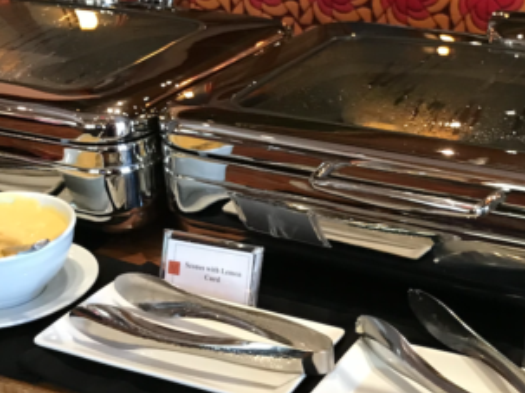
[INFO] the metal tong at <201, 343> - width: 1.8 in
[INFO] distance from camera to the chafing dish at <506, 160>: 41.9 in
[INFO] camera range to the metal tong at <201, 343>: 42.5 in
